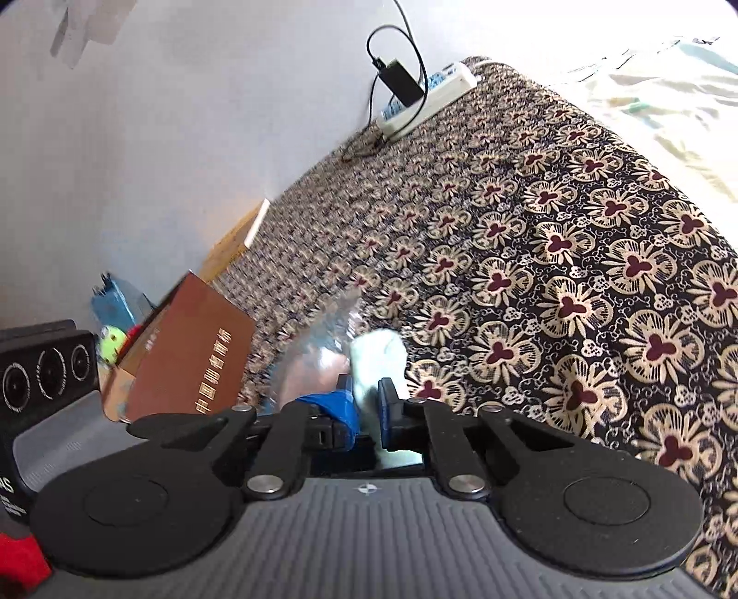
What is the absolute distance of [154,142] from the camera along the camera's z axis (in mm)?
657

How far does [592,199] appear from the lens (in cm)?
19.2

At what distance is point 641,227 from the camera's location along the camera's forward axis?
0.505ft

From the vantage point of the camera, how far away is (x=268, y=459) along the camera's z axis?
0.063 m

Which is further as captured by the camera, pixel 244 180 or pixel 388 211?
pixel 244 180

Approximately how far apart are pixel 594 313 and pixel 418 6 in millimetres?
644

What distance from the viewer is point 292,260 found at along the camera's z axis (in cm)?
46.9

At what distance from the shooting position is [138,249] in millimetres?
889

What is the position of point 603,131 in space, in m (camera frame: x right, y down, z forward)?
(0.194, -0.140, 0.212)

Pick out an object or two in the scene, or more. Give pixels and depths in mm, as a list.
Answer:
- white power strip (433, 95): 427 mm

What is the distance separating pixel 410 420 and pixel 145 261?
3.648ft

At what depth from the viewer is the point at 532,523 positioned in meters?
0.044

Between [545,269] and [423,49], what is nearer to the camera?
[545,269]

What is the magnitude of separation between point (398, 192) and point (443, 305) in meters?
0.191

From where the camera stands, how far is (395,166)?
1.404ft

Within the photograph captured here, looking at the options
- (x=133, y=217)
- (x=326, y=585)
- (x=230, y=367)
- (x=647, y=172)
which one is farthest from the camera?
(x=133, y=217)

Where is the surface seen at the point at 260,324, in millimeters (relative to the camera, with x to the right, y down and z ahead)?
(-138, 30, 416)

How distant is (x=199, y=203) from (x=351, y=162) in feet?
1.547
